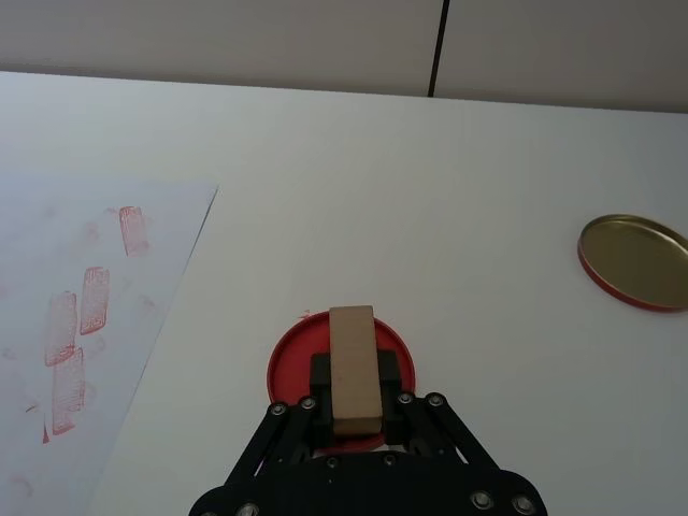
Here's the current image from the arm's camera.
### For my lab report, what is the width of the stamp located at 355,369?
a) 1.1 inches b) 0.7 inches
b)

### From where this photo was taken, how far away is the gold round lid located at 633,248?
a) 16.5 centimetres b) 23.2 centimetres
b)

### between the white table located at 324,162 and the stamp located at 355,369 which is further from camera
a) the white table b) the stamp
a)

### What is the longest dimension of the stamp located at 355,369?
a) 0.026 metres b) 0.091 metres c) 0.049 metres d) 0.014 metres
c)

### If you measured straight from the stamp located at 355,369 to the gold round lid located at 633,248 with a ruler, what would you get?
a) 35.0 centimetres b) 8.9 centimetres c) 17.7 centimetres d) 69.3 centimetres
c)

